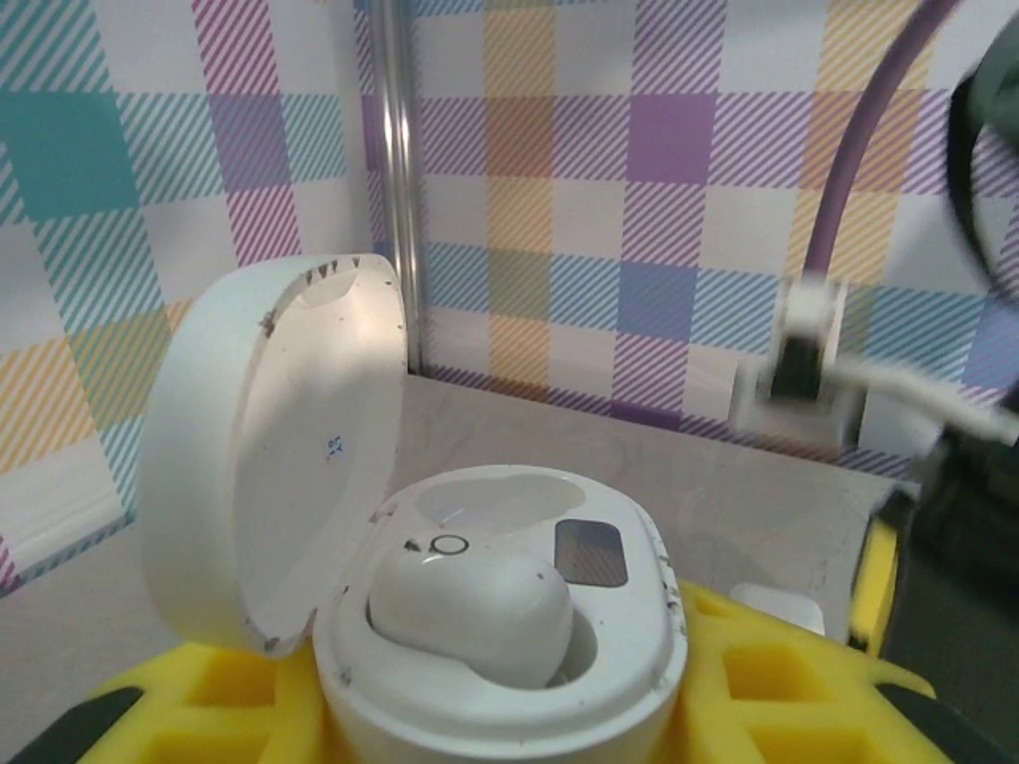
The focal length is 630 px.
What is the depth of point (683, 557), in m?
0.489
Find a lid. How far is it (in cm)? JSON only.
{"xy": [231, 518], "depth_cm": 4.6}
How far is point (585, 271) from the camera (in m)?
0.750
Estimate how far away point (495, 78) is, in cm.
71.5
